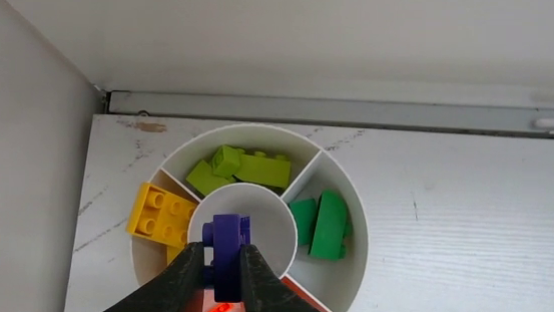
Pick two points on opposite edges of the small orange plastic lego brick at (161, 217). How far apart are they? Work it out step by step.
Physical size: about 3.0 cm
Endpoints: (154, 240), (170, 193)
Size in the image = sqrt((170 - 154)^2 + (240 - 193)^2) = 50 px
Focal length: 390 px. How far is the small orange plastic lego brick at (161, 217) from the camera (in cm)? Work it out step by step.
Distance = focal length * physical size / size in the image = 390 * 3.0 / 50 = 23.4 cm
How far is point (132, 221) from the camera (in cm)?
22.8
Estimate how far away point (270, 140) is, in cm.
26.6
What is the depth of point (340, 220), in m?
0.270
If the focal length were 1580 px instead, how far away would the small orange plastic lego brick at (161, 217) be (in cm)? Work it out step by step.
Distance = focal length * physical size / size in the image = 1580 * 3.0 / 50 = 94.8 cm
